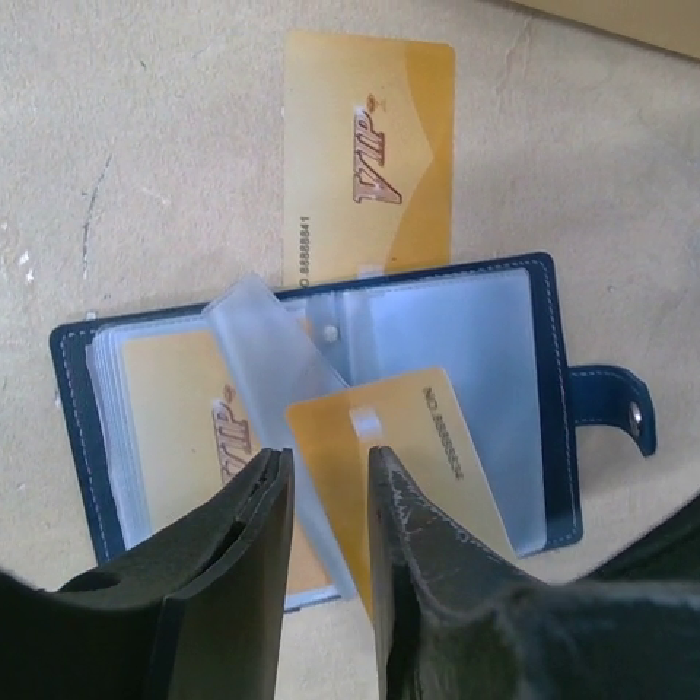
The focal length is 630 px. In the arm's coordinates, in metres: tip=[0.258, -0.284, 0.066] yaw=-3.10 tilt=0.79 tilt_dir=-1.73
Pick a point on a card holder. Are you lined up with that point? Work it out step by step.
Card holder: at (554, 393)
Where the gripper would land if it went straight down: (322, 450)
Error right in the picture ≈ 0.085 m
Error up in the picture ≈ 0.008 m
Picture right, in the arm's axes = (cos(yaw), sin(yaw)) = (cos(-3.10), sin(-3.10)) = (-0.999, -0.042)
Picture up, in the arm's axes = (-sin(yaw), cos(yaw)) = (0.042, -0.999)
Move = error right * picture right + error up * picture up = 0.085 * (-0.999, -0.042) + 0.008 * (0.042, -0.999) = (-0.085, -0.012) m
New position = tip + move = (0.258, -0.284) + (-0.085, -0.012) = (0.173, -0.296) m
Distance to move = sqrt((-0.085)^2 + (-0.012)^2) = 0.086 m
Lined up (within 0.02 m)? 0.086 >= 0.02, so no
